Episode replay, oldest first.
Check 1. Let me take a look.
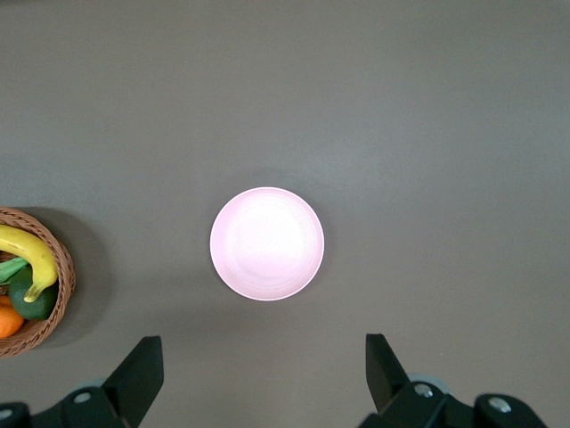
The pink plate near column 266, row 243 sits 24.2 in from the camera.
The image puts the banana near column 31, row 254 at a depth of 21.4 in.
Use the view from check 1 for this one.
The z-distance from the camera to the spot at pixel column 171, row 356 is 24.5 in.
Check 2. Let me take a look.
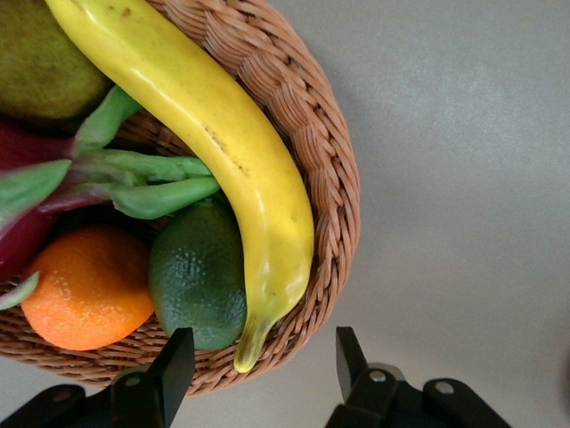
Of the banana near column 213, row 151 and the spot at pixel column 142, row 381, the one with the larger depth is the banana near column 213, row 151.
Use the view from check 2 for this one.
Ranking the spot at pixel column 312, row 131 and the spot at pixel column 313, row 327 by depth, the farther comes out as the spot at pixel column 313, row 327.
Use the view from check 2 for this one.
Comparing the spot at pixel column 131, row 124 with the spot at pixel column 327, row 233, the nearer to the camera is the spot at pixel column 327, row 233.
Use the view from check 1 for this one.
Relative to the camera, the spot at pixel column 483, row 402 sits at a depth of 3.8 in.
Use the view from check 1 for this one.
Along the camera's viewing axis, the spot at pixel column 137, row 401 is 4.8 in out.
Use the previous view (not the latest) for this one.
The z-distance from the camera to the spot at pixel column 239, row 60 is 24.2 in.
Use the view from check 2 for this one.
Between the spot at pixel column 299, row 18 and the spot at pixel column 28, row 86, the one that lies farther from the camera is the spot at pixel column 299, row 18.
